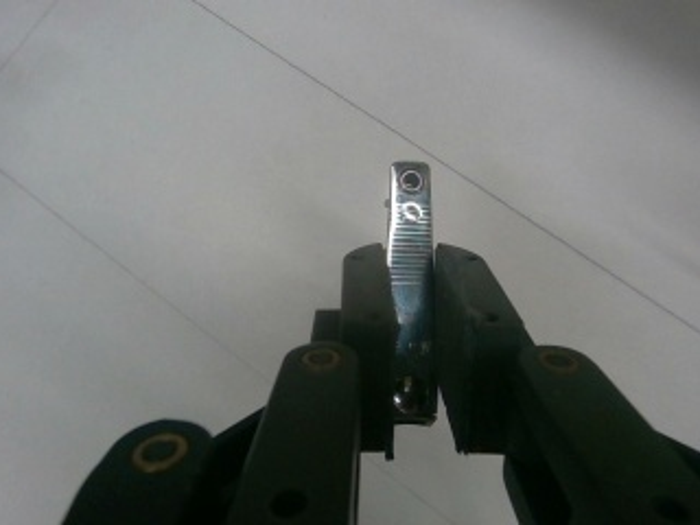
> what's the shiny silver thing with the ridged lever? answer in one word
clipper
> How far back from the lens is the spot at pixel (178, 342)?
16.2 centimeters
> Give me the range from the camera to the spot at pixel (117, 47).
17.8 centimeters
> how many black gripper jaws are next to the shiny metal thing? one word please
two
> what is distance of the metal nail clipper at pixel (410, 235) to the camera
8.9 centimeters
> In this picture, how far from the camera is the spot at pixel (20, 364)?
16.7 centimeters
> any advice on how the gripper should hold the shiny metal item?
close the jaws gently on its long sides and keep it steady so the smooth metal doesn't slip.
